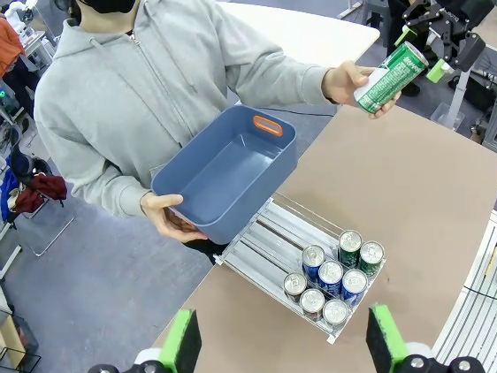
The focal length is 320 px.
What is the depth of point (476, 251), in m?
0.759
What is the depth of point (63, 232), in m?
2.094
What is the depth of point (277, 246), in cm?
84.6
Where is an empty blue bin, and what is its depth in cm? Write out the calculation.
Position in the image: (226, 169)
Opposite edges: (184, 218), (271, 115)
Size in pixels = √((271 − 184)² + (218 − 115)²) = 135 px
Actual size ≈ 29.1 cm
Distance from the camera = focal length × actual size / size in pixels = 320 × 29.1 / 135 = 69.0 cm
